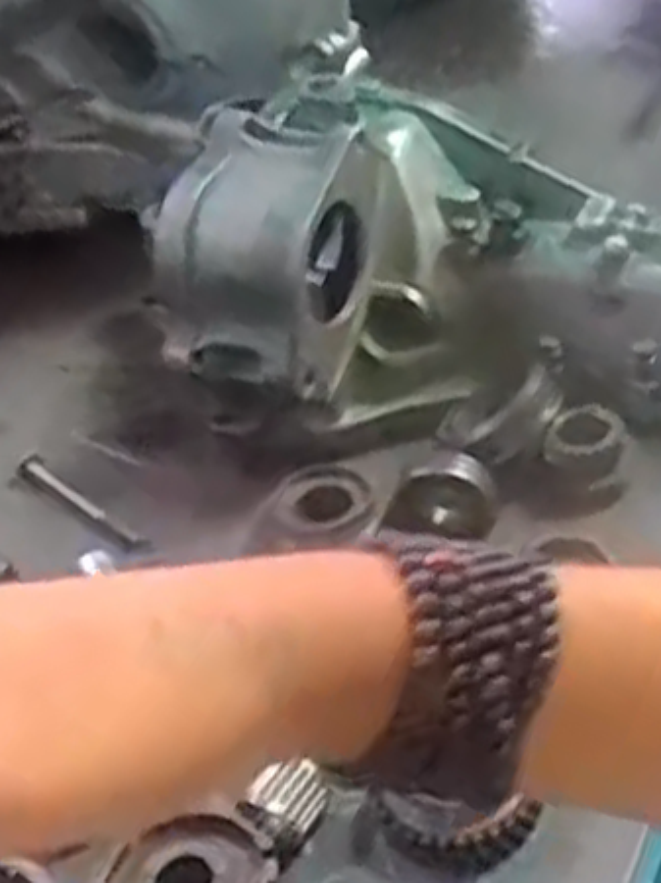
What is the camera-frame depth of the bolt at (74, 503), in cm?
73.5
